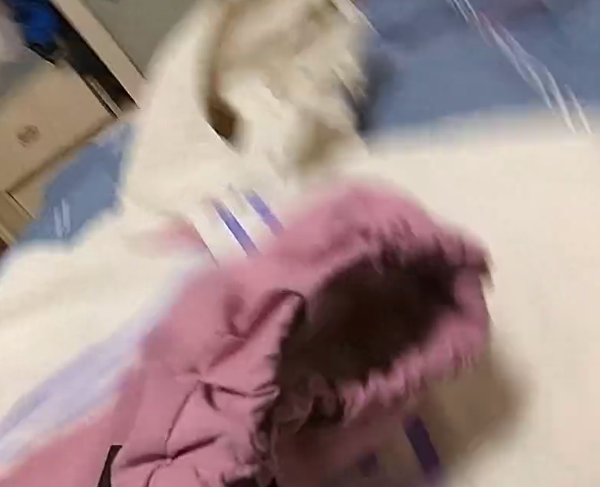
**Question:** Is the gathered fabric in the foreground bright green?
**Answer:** No, it's pink.

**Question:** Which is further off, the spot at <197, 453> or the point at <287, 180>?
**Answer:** The point at <287, 180>

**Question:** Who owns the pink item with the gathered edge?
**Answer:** Can't tell from the photo.

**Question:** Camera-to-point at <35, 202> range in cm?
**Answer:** ~132.9 cm

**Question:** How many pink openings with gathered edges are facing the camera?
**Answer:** Just one.

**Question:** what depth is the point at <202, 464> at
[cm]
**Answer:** ~7.7 cm

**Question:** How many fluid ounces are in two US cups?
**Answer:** Two US cups make 16 US fluid ounces.

